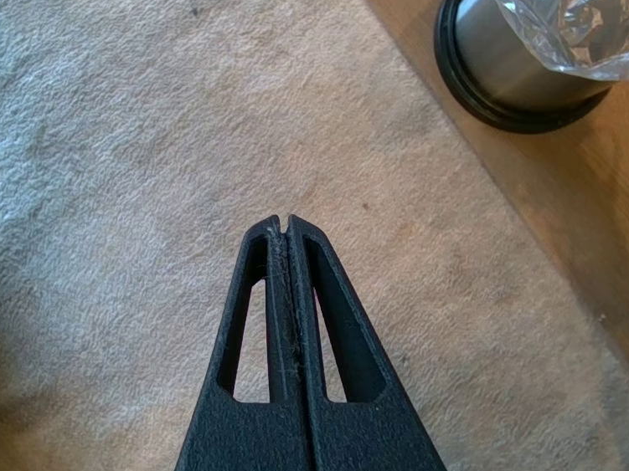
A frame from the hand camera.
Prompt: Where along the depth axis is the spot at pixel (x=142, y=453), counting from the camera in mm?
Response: 615 millimetres.

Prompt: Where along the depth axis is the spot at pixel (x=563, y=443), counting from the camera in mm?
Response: 697 millimetres.

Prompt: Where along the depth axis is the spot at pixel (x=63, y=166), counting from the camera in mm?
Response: 638 millimetres.

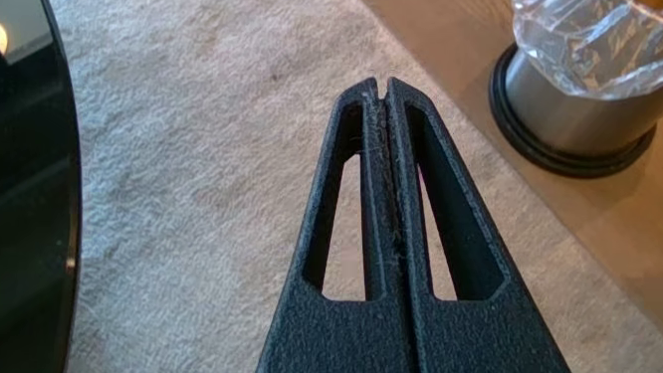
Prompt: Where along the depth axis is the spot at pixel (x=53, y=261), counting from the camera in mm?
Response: 328 millimetres.

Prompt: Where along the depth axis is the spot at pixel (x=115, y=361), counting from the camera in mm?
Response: 748 millimetres.

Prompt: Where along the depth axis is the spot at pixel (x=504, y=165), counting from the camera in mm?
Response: 869 millimetres.

